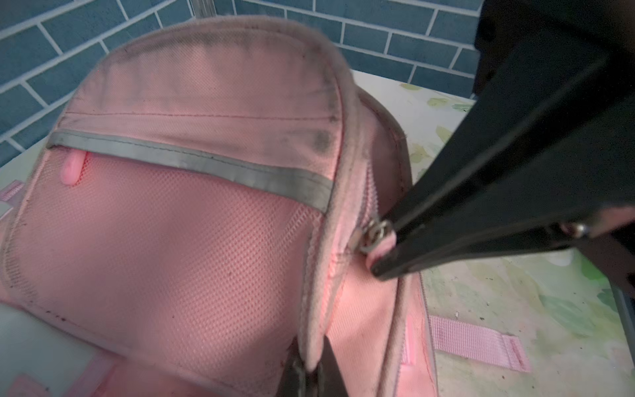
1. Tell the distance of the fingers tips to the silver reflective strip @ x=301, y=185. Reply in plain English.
The straight-line distance between the gripper tips and the silver reflective strip @ x=301, y=185 is 2.4 in.
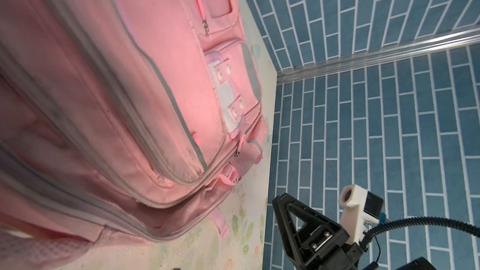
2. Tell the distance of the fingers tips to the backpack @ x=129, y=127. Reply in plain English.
The straight-line distance between the gripper tips and the backpack @ x=129, y=127 is 5.3 in.
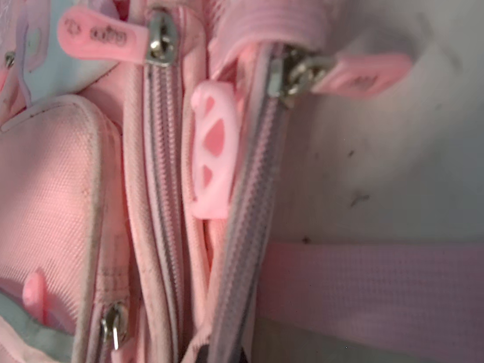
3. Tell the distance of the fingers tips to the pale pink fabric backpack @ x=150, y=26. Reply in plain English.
The straight-line distance between the gripper tips and the pale pink fabric backpack @ x=150, y=26 is 3.8 in.
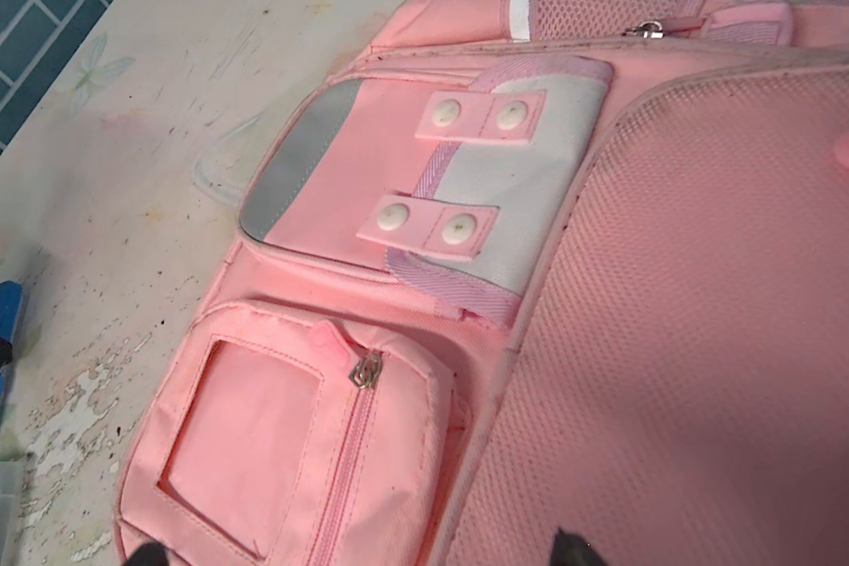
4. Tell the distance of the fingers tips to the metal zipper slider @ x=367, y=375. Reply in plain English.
The straight-line distance between the gripper tips and the metal zipper slider @ x=367, y=375 is 4.5 in.
